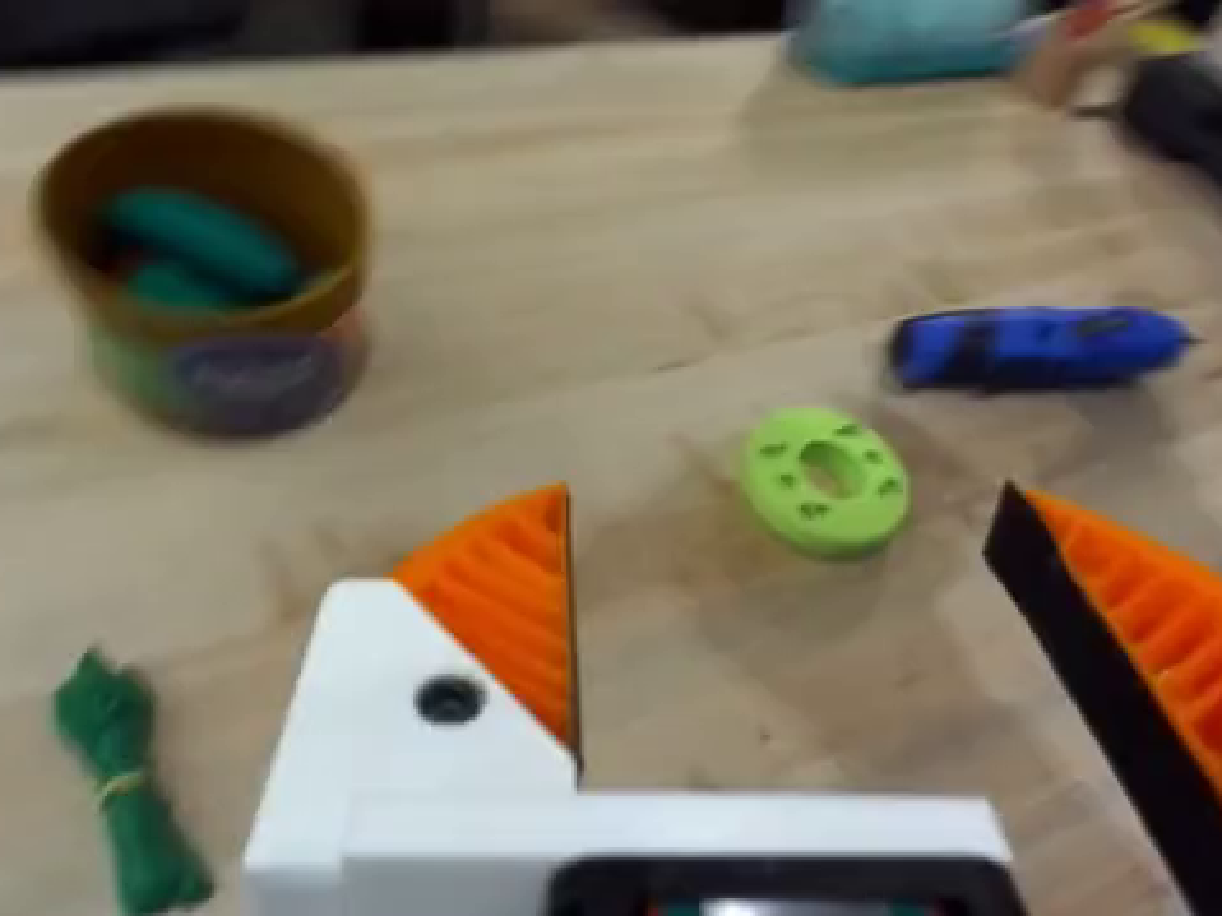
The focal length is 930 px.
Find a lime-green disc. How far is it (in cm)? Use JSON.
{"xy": [822, 473], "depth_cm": 51.5}
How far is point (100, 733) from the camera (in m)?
0.35
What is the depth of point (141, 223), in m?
0.43
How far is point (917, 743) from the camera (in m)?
0.44
